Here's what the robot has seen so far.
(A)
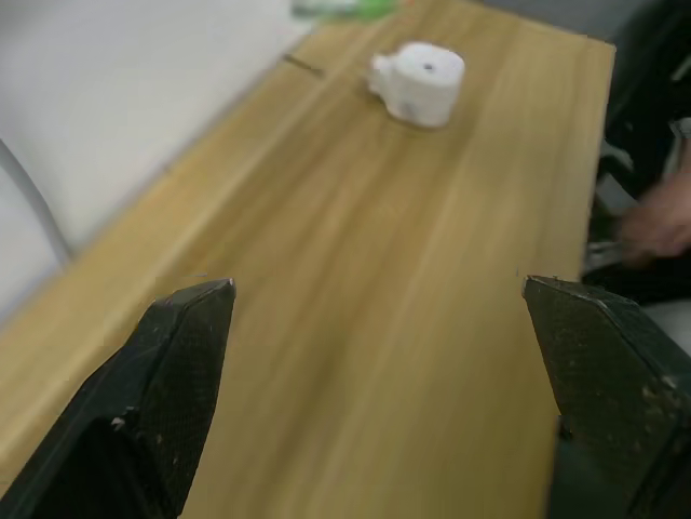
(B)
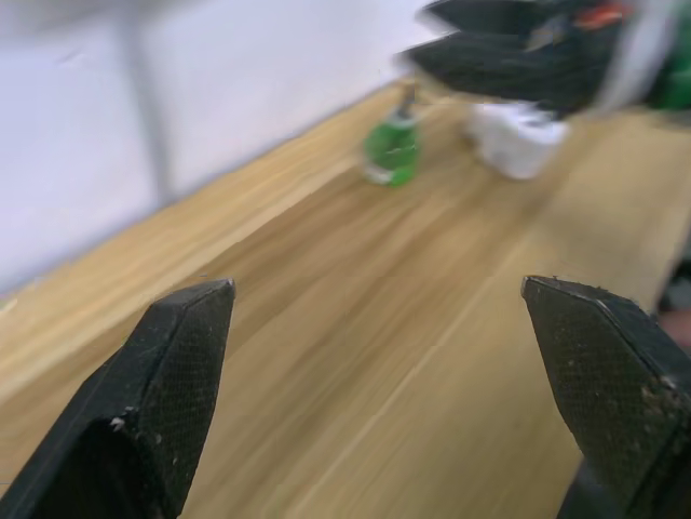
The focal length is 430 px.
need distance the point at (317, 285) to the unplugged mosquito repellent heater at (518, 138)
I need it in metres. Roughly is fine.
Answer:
about 0.21 m
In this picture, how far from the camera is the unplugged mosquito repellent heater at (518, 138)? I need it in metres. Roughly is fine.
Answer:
about 0.34 m
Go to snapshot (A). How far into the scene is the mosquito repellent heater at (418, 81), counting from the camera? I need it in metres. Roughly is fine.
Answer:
about 0.33 m
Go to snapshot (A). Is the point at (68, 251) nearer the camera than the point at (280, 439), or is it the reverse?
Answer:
the point at (280, 439)
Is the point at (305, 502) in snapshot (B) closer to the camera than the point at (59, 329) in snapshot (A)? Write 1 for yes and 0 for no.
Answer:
1
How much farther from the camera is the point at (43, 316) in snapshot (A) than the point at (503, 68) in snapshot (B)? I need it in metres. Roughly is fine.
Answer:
0.06 m
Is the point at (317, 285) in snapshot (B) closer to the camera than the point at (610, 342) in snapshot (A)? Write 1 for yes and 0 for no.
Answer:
0
